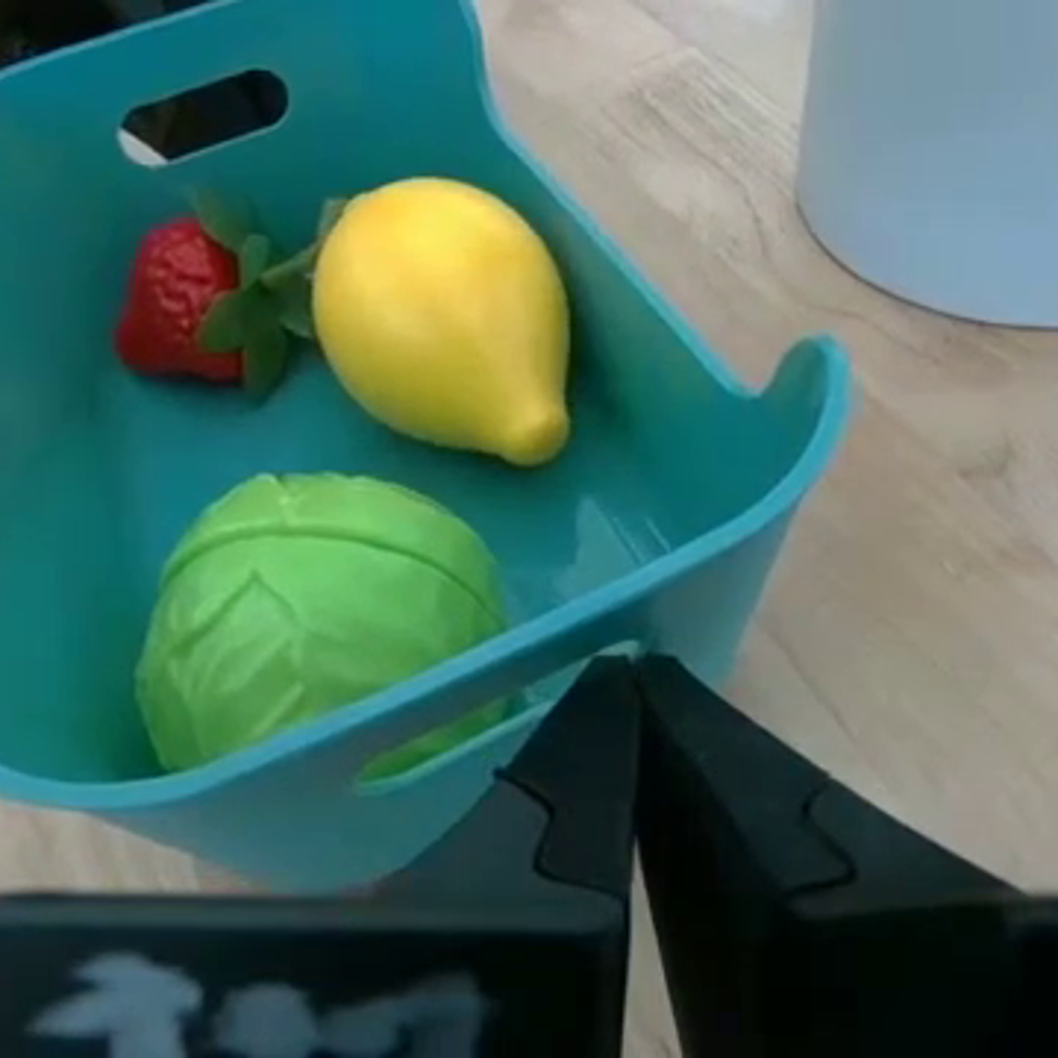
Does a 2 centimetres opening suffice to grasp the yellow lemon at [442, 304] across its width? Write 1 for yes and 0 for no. 0
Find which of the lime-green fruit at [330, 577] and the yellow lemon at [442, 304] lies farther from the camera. The yellow lemon.
